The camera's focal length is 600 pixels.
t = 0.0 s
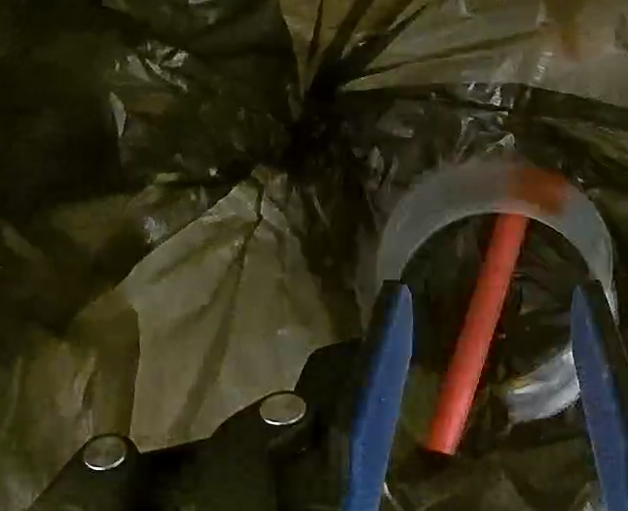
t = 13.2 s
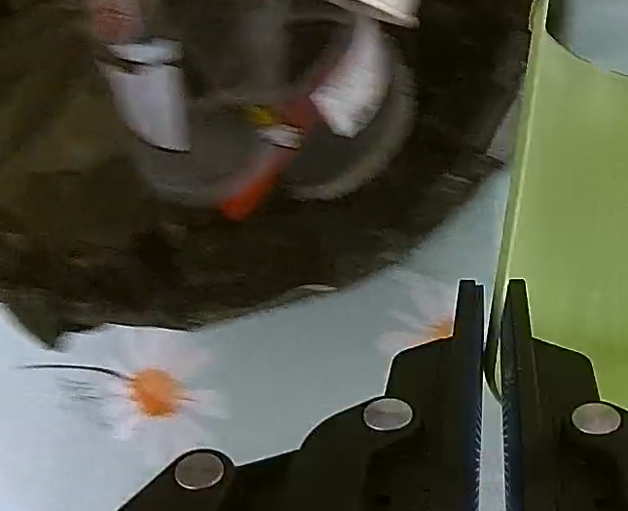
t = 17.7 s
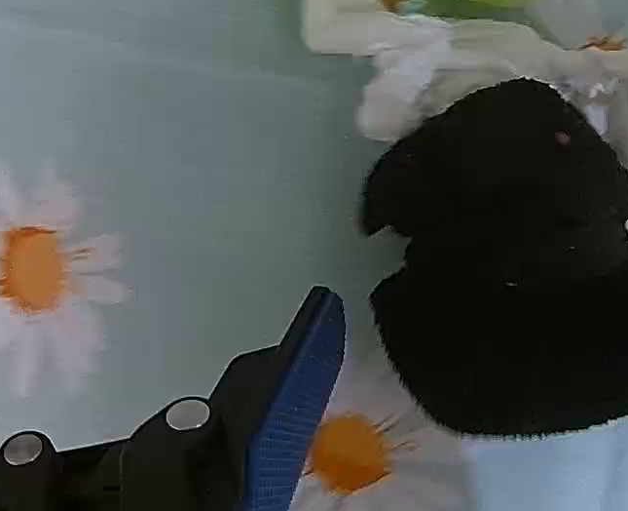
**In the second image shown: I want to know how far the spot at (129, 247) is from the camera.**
About 0.193m.

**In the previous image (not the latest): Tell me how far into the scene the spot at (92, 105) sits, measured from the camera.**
About 0.228m.

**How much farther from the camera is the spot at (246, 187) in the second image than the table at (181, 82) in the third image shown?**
0.060m.

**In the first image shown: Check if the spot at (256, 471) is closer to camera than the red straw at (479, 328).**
Yes.

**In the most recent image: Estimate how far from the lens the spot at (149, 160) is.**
About 0.169m.

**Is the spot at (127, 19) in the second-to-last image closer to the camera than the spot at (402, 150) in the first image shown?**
Yes.

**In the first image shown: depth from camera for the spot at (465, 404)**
About 0.215m.

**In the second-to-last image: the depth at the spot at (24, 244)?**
About 0.157m.

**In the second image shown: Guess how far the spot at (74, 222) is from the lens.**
About 0.186m.

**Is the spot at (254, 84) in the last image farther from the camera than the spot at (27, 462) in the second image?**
No.

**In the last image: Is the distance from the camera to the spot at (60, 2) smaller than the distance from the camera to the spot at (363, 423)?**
No.

